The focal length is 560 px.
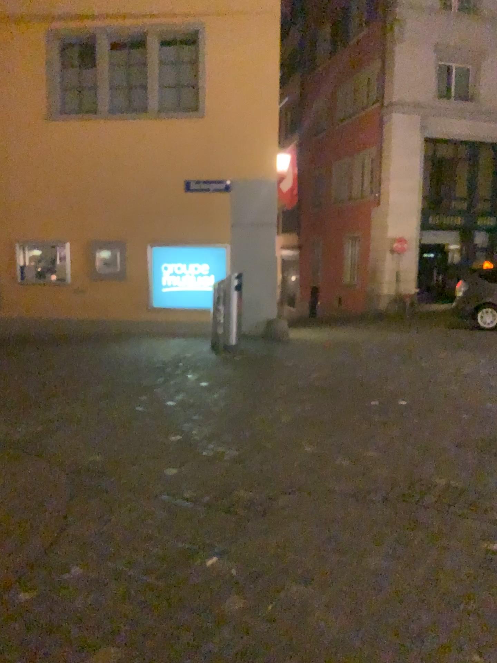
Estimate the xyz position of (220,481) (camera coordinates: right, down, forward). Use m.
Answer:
(-0.18, 1.04, 3.68)

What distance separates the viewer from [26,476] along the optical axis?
3.78m

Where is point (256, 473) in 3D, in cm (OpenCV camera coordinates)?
(6, 102, 381)

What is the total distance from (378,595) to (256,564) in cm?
59

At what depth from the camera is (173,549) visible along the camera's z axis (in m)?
2.83

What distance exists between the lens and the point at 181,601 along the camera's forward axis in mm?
2402

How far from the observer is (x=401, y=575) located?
2570 millimetres

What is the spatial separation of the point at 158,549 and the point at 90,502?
2.43 ft

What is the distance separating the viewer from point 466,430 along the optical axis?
4.65m

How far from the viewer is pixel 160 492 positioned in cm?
351

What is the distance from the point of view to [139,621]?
7.46 feet

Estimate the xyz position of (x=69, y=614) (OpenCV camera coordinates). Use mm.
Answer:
(-747, 1217, 2342)

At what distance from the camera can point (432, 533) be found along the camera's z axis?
9.68 ft

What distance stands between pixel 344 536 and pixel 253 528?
489 millimetres

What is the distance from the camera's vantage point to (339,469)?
153 inches
